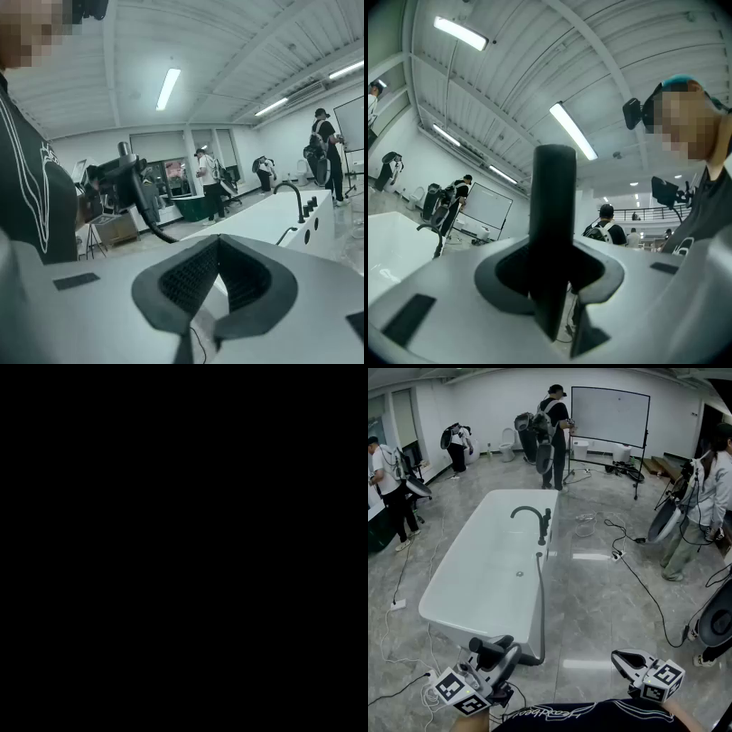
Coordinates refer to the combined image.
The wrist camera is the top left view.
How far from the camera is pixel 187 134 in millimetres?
3938

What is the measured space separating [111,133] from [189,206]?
2.594 m

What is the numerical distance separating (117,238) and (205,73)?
3581mm

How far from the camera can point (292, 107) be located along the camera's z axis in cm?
283.5

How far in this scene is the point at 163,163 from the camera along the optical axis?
12.436ft

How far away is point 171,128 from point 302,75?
3.609 meters

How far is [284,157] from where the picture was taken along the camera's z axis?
3890 millimetres

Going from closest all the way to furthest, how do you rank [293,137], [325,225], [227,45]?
[325,225], [227,45], [293,137]

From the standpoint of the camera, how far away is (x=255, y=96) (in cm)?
286.2

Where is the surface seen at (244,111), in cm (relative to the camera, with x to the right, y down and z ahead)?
(179.8, -215.3, 346.8)

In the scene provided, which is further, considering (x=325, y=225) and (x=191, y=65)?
(x=191, y=65)

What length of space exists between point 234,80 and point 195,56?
3.616ft

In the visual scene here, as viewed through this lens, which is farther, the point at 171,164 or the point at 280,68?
the point at 171,164

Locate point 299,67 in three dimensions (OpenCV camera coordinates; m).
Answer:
(2.240, -2.386, 1.502)

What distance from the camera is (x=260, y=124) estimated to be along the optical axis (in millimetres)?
4131

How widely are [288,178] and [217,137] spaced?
3050 mm

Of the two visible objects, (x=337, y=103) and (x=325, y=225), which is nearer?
(x=325, y=225)

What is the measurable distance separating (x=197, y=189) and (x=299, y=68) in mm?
4038

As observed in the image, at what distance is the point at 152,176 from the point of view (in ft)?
11.977

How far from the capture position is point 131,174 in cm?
31.8

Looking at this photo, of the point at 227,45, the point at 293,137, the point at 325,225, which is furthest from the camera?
the point at 293,137

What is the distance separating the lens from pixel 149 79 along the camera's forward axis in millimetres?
1976

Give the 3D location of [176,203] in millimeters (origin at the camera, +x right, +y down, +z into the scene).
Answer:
(-134, 513, 3310)
